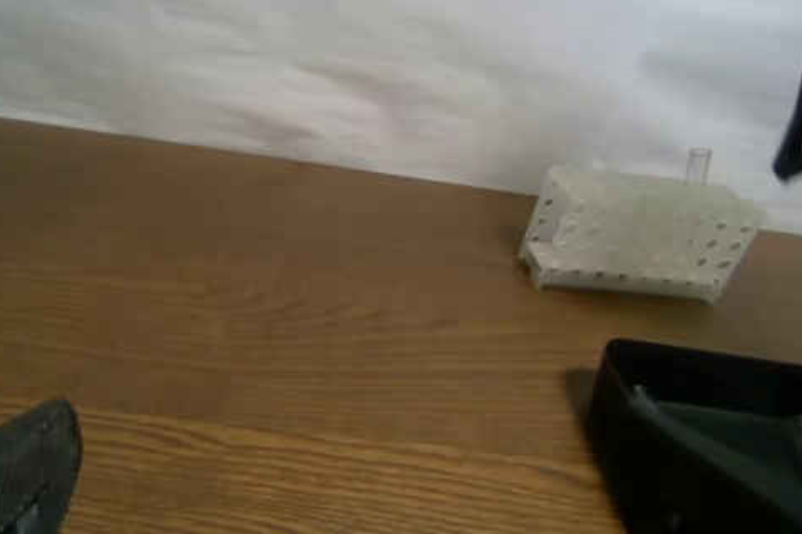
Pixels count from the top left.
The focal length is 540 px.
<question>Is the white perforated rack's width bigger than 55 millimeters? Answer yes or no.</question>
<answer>yes</answer>
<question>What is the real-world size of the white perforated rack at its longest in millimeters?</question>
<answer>184 millimeters</answer>
